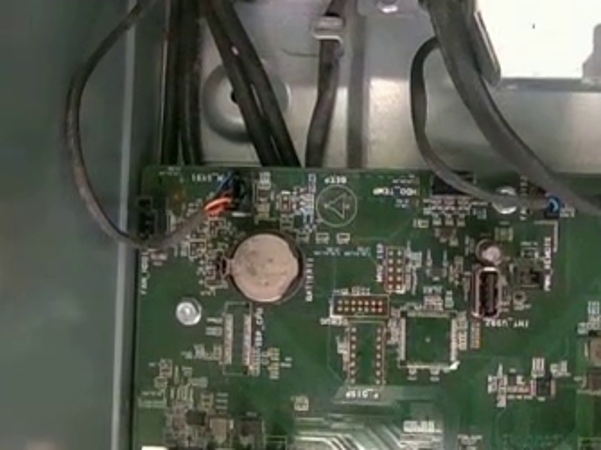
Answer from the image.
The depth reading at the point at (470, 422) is 207 mm.
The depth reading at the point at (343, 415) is 213 mm.
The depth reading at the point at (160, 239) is 210 mm.
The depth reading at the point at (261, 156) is 230 mm.
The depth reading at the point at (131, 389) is 225 mm.
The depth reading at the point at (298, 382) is 216 mm.
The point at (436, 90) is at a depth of 226 mm.
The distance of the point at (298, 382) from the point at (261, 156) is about 71 mm.
